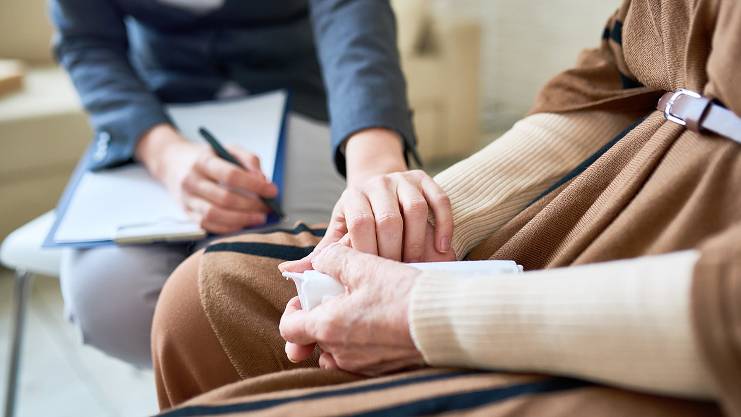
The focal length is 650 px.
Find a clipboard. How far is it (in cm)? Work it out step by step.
Pixel: (147, 198)
Endpoints: (42, 245), (287, 111)
Apparent span = sqrt((287 - 42)^2 + (245 - 111)^2) = 279 px
True span ≈ 29.9 cm
Depth = focal length * true span / apparent span = 650 * 29.9 / 279 = 69.7 cm
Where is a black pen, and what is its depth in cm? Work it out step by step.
Pixel: (236, 162)
Endpoints: (200, 127), (287, 219)
Apparent span = sqrt((287 - 200)^2 + (219 - 127)^2) = 127 px
True span ≈ 12.9 cm
Depth = focal length * true span / apparent span = 650 * 12.9 / 127 = 66.0 cm
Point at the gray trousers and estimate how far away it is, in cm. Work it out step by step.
Pixel: (144, 271)
Endpoints: (75, 325), (330, 147)
Apparent span = sqrt((330 - 75)^2 + (325 - 147)^2) = 311 px
True span ≈ 30.5 cm
Depth = focal length * true span / apparent span = 650 * 30.5 / 311 = 63.7 cm
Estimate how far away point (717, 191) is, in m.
0.41
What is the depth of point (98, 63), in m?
0.78
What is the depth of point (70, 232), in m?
0.65
